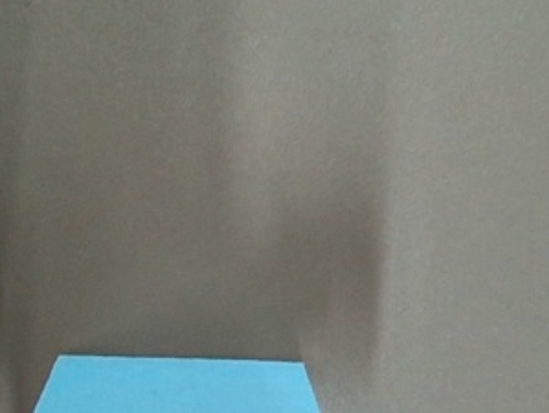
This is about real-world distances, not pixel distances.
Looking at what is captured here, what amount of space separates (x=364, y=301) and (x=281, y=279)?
2.1 centimetres

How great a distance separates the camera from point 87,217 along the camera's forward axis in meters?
0.162

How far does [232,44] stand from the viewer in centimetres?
16.1

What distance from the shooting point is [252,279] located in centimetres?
16.8

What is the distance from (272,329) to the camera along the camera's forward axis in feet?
0.559

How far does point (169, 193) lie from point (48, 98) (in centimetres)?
3.4

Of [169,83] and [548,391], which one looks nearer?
[169,83]

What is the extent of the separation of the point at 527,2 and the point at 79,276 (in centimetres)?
12.0

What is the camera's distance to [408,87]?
0.167 meters

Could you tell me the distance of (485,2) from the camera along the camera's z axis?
167 millimetres

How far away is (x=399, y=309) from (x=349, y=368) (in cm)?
1.9

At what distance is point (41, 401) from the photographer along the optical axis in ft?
0.448

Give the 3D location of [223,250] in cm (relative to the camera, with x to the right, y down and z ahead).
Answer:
(-1.2, 1.0, 16.7)

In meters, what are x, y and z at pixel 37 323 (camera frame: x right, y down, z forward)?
(-0.056, 0.028, 0.163)

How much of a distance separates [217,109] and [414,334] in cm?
7.2

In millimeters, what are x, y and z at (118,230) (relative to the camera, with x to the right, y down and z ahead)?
(-36, 6, 163)

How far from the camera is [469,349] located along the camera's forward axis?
17.7cm

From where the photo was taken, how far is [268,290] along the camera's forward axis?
0.169 m
